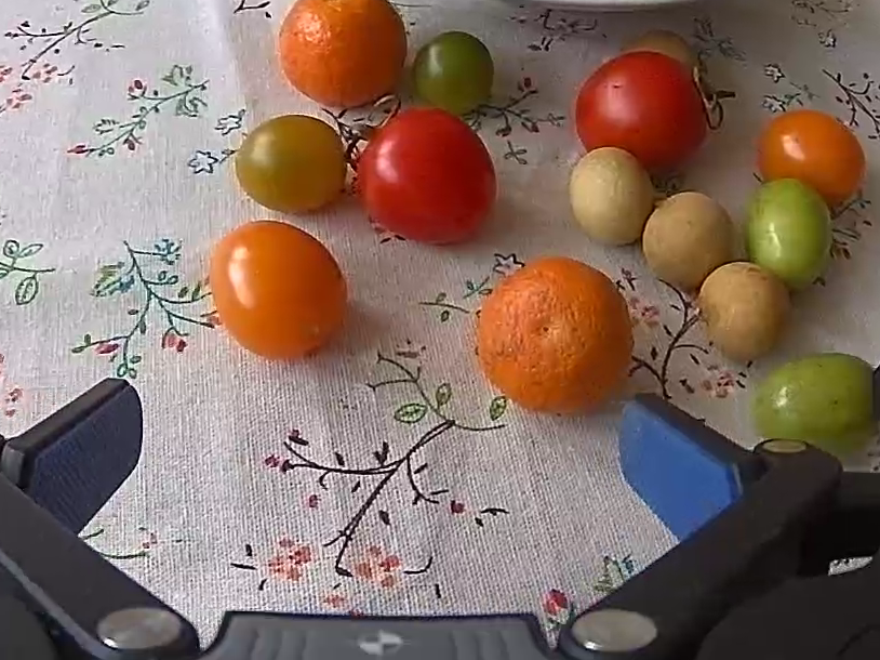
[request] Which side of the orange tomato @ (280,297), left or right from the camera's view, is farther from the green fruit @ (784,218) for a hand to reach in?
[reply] Left.
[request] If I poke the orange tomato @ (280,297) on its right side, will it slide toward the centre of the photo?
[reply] No.
